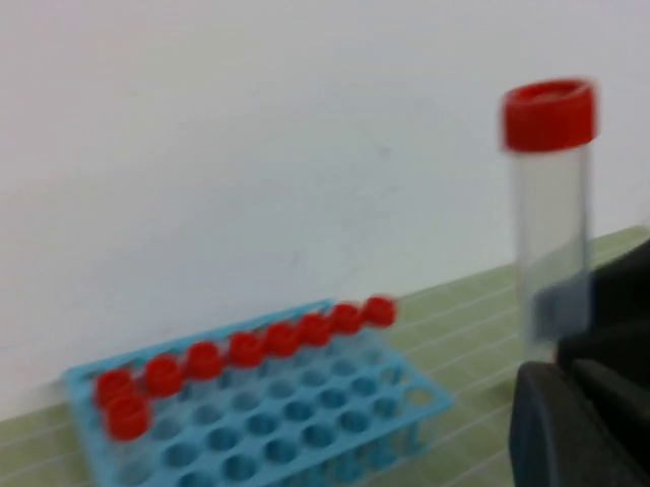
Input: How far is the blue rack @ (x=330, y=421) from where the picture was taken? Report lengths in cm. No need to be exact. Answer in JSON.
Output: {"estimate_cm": 49}
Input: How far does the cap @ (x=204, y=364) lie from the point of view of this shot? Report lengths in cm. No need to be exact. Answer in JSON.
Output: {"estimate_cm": 46}
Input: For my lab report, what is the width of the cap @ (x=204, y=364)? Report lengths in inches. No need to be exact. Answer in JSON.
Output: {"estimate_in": 1}
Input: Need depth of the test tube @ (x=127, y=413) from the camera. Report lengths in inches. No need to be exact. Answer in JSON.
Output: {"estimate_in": 17}
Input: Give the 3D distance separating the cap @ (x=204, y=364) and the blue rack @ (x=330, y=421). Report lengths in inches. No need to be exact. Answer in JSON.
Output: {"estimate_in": 4}
